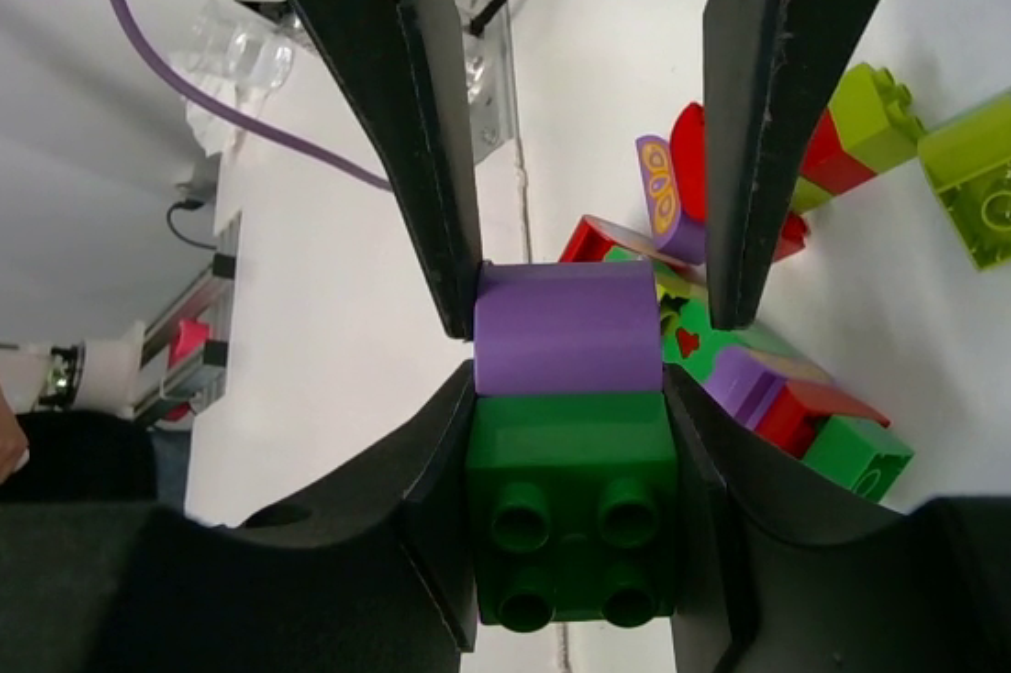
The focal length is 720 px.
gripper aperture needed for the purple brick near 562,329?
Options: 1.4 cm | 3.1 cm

3.1 cm

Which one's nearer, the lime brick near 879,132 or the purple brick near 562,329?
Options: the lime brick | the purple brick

the purple brick

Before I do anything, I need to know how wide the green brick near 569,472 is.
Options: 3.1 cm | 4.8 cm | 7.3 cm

3.1 cm

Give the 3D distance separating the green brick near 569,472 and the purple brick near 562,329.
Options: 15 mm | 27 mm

27 mm

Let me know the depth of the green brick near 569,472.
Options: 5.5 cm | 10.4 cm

10.4 cm

